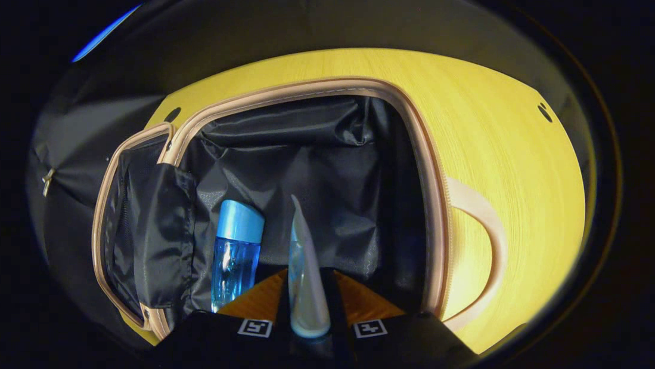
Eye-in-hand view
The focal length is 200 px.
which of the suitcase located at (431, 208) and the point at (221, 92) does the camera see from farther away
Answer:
The point at (221, 92).
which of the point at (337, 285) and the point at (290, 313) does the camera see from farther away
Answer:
The point at (337, 285).
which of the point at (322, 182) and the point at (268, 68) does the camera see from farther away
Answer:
The point at (268, 68).
